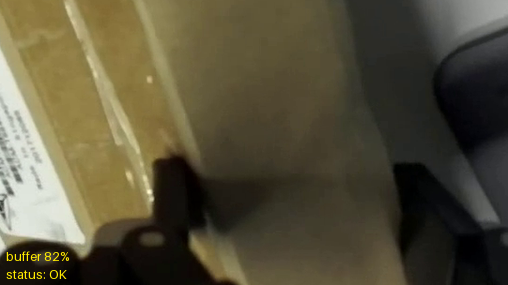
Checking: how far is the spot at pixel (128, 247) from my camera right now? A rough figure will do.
Looks like 5 in.

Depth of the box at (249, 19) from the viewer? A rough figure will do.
I'd say 6 in.

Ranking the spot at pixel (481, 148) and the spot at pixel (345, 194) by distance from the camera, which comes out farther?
The spot at pixel (481, 148) is further.

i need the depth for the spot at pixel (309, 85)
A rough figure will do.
Maybe 6 in.

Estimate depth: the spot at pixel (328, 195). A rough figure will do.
About 6 in.

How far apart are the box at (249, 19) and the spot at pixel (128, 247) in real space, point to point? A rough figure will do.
~2 in

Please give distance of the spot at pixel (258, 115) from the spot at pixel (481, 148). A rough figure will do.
Close to 3 in.

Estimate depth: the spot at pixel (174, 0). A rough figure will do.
Close to 5 in.

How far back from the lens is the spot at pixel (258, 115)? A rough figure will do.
Close to 6 in.

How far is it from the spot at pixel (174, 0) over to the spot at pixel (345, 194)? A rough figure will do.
It comes to 2 in.

